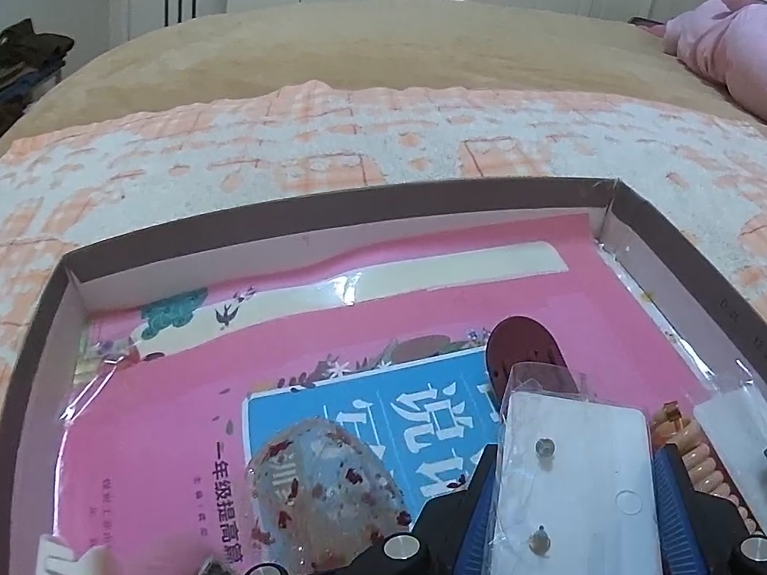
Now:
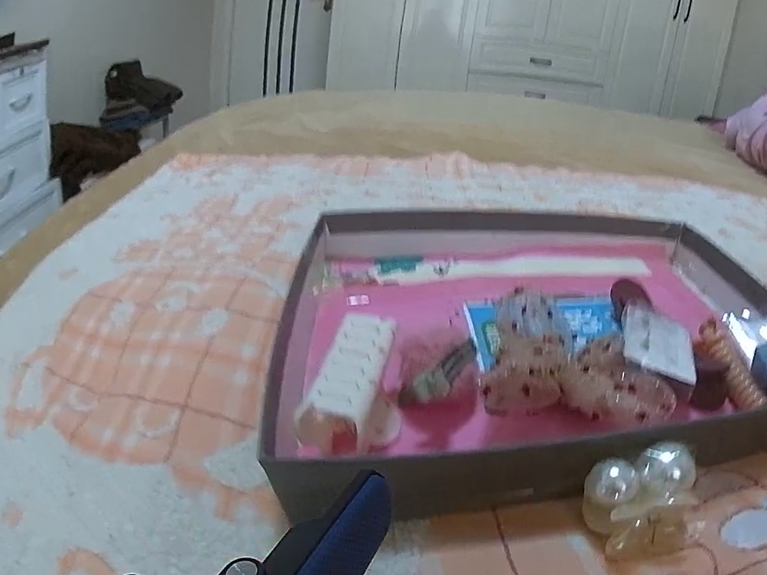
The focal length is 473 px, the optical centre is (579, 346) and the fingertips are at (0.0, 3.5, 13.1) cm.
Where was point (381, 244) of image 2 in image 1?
[154, 280]
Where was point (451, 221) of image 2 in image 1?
[251, 225]
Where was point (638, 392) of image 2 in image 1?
out of view
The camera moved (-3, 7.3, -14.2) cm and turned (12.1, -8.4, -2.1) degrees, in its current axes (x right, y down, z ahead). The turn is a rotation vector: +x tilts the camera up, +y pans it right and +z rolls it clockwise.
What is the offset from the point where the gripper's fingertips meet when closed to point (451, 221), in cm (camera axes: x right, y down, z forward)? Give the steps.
Match in image 1: (251, 225)
Lens distortion: too large to triangulate
Estimated depth: about 33.4 cm
Right of the camera: about -9.5 cm
Down from the camera: about -9.3 cm
Offset = (right, down, depth) - fingertips = (-9.5, -9.3, 33.4) - (0.0, 3.5, 13.1) = (-9.5, -12.8, 20.3) cm
Between the fingers? no
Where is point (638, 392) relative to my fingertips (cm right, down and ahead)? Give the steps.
Match in image 1: out of view, so can't triangulate
Estimated depth: about 20.7 cm
Right of the camera = (x - centre x) * depth / focal length = (638 - 579) * 20.7 / 473 = 2.6 cm
Down from the camera = (y - centre y) * depth / focal length = (392 - 346) * 20.7 / 473 = 2.0 cm
Offset = (right, down, depth) - fingertips = (2.6, 2.0, 20.7) - (0.0, 3.5, 13.1) = (2.6, -1.5, 7.6) cm
Between the fingers? no
